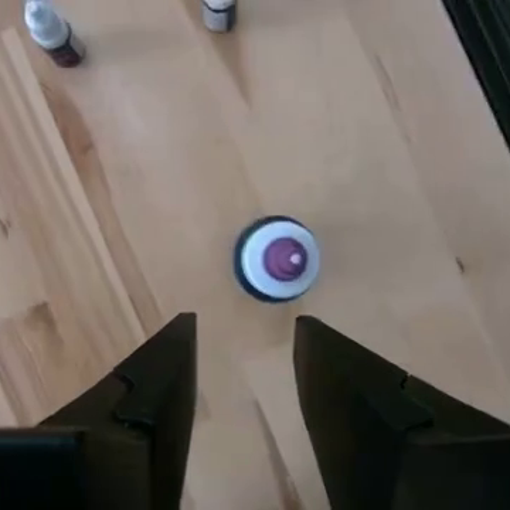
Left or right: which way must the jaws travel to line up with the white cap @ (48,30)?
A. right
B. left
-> B. left
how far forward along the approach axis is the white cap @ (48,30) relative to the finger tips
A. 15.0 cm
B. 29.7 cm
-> A. 15.0 cm
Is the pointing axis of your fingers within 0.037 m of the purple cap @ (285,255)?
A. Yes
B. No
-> A. Yes
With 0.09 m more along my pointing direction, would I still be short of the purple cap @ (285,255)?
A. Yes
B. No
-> B. No
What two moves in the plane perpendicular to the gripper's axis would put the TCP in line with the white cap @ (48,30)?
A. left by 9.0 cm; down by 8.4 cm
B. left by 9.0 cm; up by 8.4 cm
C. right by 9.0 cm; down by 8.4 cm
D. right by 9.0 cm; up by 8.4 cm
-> B. left by 9.0 cm; up by 8.4 cm
